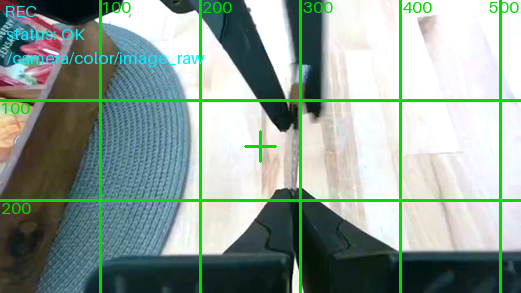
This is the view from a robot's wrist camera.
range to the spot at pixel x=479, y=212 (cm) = 16.4
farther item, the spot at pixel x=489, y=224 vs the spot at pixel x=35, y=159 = spot at pixel x=35, y=159
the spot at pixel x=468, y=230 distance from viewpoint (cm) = 16.2
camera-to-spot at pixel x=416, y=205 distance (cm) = 17.2
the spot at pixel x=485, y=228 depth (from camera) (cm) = 16.1
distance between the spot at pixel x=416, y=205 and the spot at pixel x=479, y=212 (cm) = 3.6
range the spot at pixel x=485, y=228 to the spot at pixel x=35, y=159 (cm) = 30.5
